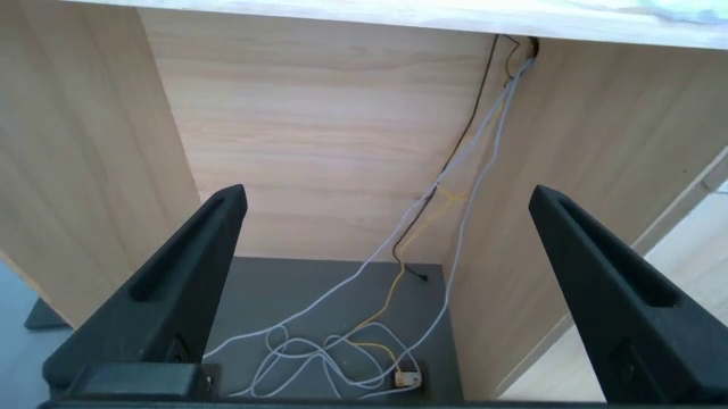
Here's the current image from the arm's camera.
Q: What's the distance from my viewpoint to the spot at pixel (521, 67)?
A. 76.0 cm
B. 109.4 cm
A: A.
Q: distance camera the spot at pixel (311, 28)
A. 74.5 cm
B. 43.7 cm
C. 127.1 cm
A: A.
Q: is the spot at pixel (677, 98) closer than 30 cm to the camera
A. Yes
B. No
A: B.
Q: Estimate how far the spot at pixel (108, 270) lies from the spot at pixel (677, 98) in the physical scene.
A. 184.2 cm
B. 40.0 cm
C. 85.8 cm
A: C.
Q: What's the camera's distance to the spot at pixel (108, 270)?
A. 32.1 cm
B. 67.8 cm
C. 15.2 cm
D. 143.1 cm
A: B.
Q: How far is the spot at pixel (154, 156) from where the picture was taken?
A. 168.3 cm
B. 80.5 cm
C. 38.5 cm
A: B.
